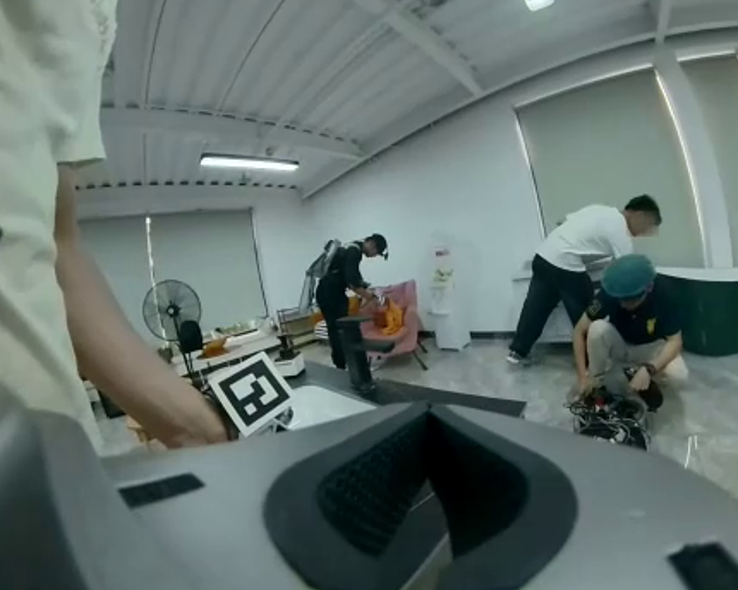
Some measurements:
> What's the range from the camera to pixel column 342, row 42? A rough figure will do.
1.6 m
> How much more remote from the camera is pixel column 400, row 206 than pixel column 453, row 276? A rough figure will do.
0.8 m
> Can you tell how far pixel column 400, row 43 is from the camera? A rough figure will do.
1.7 m
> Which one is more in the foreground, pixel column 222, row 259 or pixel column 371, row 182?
Pixel column 371, row 182
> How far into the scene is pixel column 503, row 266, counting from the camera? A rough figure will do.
2.7 m
